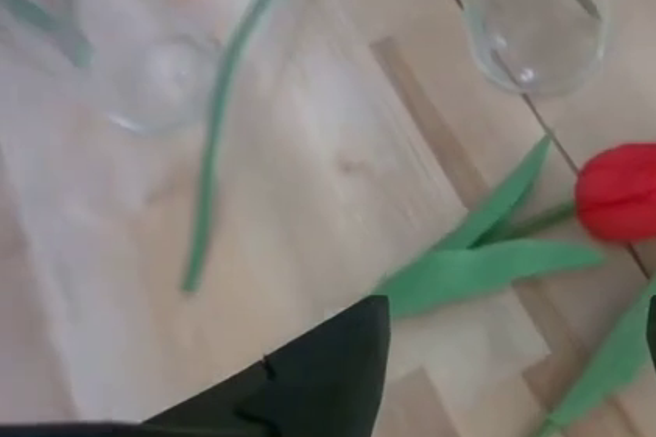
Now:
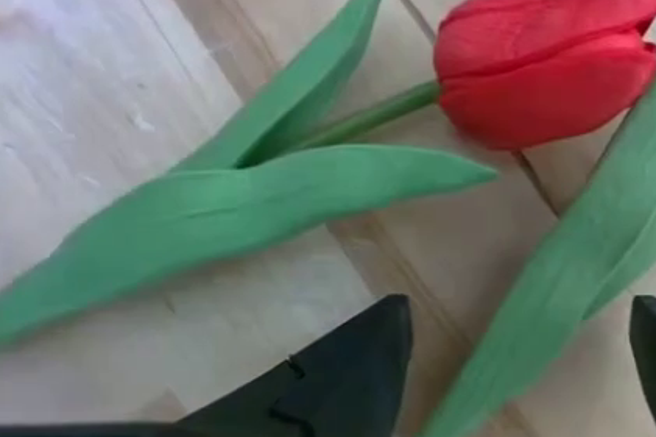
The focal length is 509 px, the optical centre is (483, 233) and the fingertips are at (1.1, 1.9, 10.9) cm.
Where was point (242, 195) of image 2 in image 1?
[468, 264]
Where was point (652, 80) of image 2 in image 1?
out of view
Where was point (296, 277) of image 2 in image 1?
[491, 310]
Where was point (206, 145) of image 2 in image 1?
[449, 235]
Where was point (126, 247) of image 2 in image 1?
[413, 287]
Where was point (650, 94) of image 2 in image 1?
out of view
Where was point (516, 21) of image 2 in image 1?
[618, 176]
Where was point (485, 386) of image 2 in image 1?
[596, 380]
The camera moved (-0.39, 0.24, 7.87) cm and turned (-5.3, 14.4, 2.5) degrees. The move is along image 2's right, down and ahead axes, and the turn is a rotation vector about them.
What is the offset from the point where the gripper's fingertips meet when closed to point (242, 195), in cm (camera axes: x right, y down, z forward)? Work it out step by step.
Match in image 1: (468, 264)
Lens distortion: small
Corrected for the turn = (468, 264) rotated by (5.3, -14.4, -2.5) degrees = (337, 220)
Parallax in x = 337 - 242 = 95 px
Pixels from centre = 337 - 483 = -146 px
Depth = (focal length * move right - pixels from centre * move ahead) / parallax = (509 * (-0.39) - (-146) * 7.87) / 95 = (-198.51 - (-1149.02)) / 95 = 950.51 / 95 = 10.0 cm
Right of the camera = (x - centre x) * depth / focal length = (242 - 483) * 10.0 / 509 = -4.7 cm
Down from the camera = (y - centre y) * depth / focal length = (195 - 233) * 10.0 / 509 = -0.7 cm
From the fingertips = (right, down, depth) - fingertips = (-4.7, -0.7, 10.0) - (1.1, 1.9, 10.9) = (-5.8, -2.6, -0.9) cm
Would the fingertips close on that exact spot? no
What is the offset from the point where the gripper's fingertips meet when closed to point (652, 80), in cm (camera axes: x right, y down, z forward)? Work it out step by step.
Match in image 1: out of view, so can't triangulate
Depth ~ 9.8 cm
Right of the camera = (x - centre x) * depth / focal length = (652 - 483) * 9.8 / 509 = 3.3 cm
Down from the camera = (y - centre y) * depth / focal length = (80 - 233) * 9.8 / 509 = -2.9 cm
From the fingertips = (right, down, depth) - fingertips = (3.3, -2.9, 9.8) - (1.1, 1.9, 10.9) = (2.2, -4.8, -1.1) cm
Would the fingertips close on that exact spot? no
